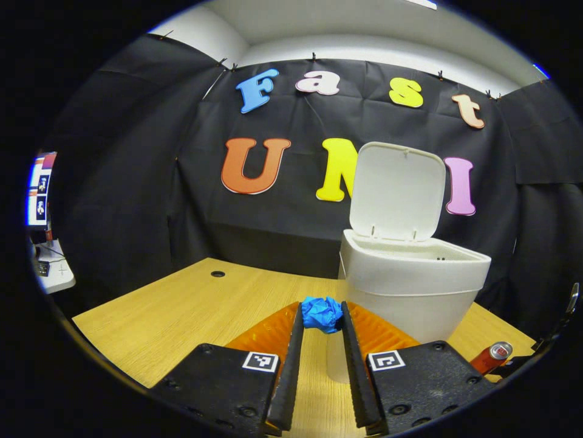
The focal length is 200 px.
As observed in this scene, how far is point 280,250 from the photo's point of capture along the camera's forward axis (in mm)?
742

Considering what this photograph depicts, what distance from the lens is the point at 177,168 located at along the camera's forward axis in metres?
0.76

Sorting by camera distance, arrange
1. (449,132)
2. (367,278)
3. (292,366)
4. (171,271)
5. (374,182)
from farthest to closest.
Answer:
(171,271) → (449,132) → (374,182) → (367,278) → (292,366)

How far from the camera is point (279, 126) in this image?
0.73 meters

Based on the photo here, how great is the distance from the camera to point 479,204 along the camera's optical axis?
1.739 feet

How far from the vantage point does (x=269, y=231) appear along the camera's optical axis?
74.7cm

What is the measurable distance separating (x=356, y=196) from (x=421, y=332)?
0.877 feet

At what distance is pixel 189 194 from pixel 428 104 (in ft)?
3.87

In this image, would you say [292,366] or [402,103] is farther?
[402,103]

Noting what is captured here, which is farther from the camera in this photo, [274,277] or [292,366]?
[274,277]

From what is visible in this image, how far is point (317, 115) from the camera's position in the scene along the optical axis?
0.70 m

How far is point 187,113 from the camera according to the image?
71.0cm

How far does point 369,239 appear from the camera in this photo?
316 millimetres

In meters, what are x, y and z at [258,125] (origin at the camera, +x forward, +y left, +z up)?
(0.742, 0.157, 0.451)

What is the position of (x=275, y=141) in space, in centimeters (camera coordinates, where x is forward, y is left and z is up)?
(73.3, 7.5, 35.5)

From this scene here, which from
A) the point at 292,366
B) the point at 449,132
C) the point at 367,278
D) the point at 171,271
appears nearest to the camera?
the point at 292,366

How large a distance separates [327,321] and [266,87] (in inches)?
39.84

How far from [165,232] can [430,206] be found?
3.141 ft

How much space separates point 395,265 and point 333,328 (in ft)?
0.27

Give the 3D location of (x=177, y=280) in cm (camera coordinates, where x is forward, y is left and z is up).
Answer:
(53.6, 39.1, -22.1)

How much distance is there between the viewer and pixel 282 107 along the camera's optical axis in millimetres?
722

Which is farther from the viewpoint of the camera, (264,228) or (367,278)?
(264,228)

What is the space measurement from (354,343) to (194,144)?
3.102 ft
